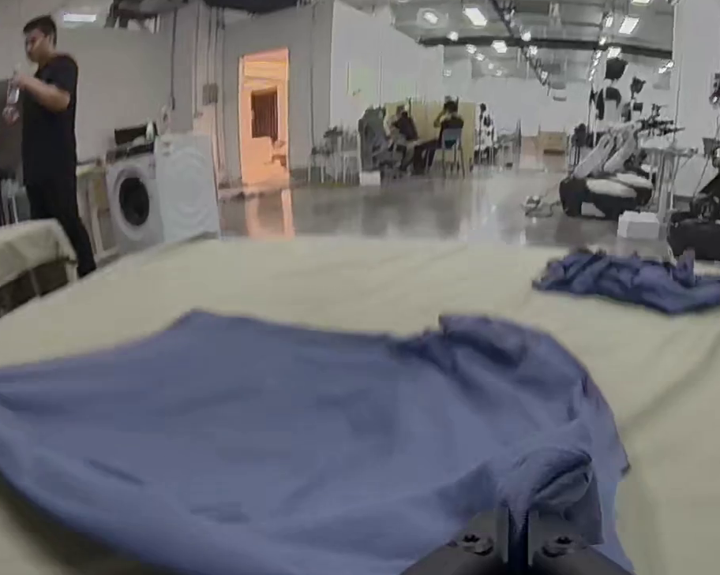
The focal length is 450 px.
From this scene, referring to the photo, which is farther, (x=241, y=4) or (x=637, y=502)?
(x=241, y=4)

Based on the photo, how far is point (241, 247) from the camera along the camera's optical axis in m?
1.232

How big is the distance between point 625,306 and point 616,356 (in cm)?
19.9

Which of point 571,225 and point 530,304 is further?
point 571,225

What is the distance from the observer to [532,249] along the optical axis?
3.320 feet

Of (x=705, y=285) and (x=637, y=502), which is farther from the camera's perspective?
(x=705, y=285)

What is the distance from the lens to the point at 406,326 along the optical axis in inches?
25.14

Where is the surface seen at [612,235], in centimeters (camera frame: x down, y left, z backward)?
(-44.8, -193.1, -310.4)

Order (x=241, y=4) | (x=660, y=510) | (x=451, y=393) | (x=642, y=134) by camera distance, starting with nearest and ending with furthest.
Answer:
1. (x=660, y=510)
2. (x=451, y=393)
3. (x=642, y=134)
4. (x=241, y=4)

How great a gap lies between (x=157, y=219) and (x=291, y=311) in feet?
8.308

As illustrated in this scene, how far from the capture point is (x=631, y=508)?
0.265 m

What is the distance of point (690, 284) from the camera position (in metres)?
0.640

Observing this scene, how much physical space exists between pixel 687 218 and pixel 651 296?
7.041 feet

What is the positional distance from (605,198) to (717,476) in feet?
12.747

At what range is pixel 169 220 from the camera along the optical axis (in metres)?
2.918

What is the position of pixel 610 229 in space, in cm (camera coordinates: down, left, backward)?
(-52.0, -202.3, -327.7)

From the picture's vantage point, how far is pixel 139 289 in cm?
98.1

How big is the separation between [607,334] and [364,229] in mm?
3261

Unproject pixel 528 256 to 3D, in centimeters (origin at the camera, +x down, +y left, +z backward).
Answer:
(-7.3, -37.1, -95.2)

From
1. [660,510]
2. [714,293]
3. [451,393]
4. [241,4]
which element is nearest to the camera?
[660,510]

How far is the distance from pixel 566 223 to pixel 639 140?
1.049 m

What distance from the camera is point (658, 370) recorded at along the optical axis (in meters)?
0.444

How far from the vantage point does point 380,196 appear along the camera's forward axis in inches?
216.20
